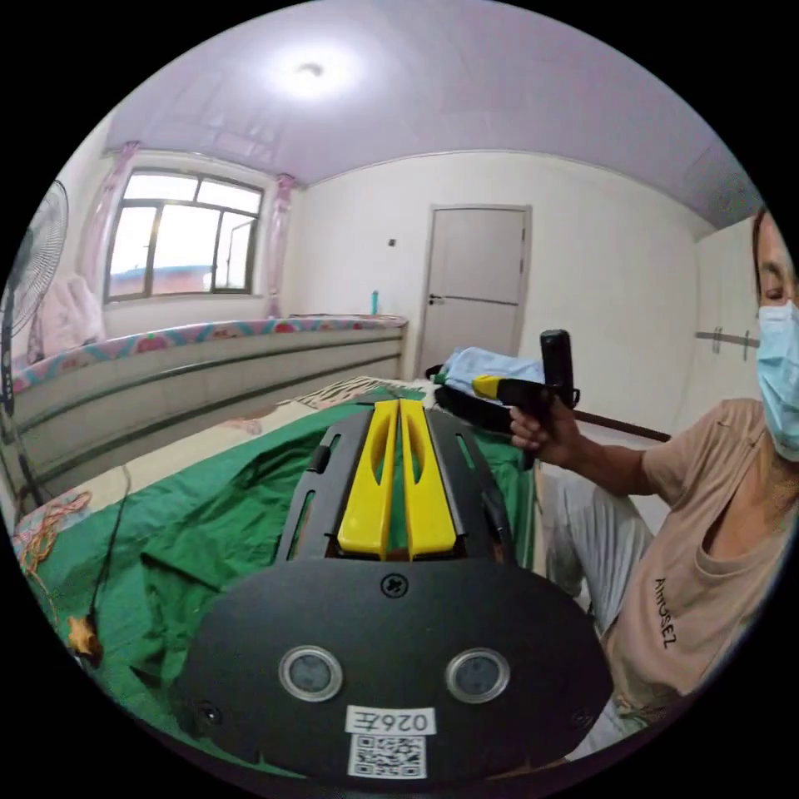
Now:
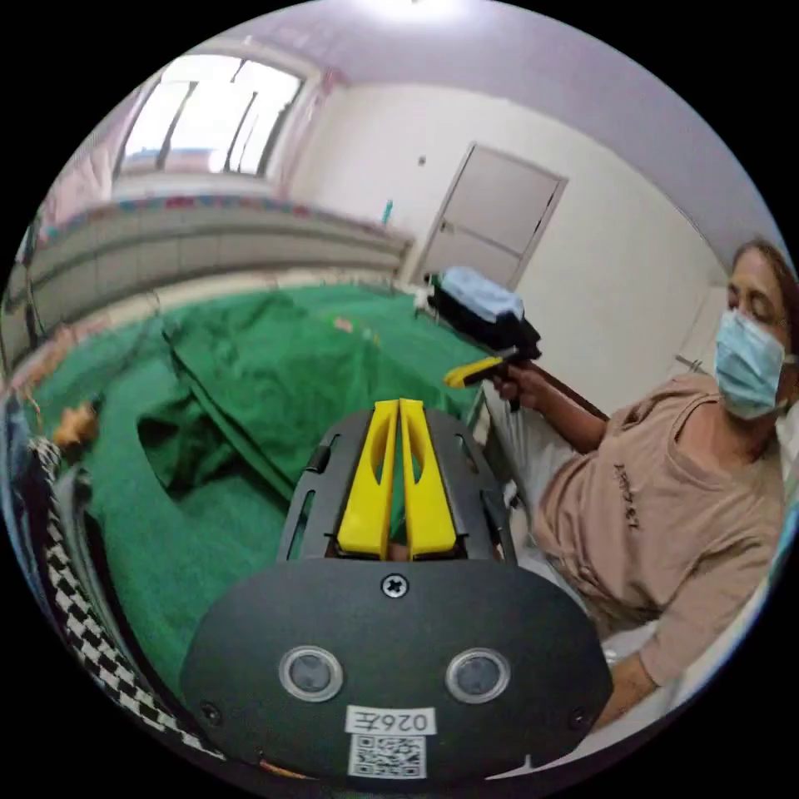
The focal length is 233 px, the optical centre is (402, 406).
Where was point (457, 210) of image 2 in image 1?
[440, 279]
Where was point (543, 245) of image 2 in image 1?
[535, 283]
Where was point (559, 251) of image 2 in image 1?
[552, 283]
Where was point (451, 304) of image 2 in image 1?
[463, 400]
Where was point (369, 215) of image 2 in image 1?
[358, 311]
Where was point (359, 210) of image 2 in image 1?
[347, 308]
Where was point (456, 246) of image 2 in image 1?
[450, 315]
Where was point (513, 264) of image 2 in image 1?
[510, 314]
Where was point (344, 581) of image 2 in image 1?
on the gripper
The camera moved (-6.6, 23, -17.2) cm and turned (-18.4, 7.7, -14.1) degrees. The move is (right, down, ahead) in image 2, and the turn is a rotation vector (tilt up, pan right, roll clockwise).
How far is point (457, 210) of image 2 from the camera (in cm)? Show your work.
In image 1: (440, 279)
Lens distortion: too large to triangulate
Depth ≈ 214.4 cm
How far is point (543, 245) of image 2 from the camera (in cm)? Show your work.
In image 1: (535, 283)
Lens distortion: too large to triangulate
Depth ≈ 193.4 cm
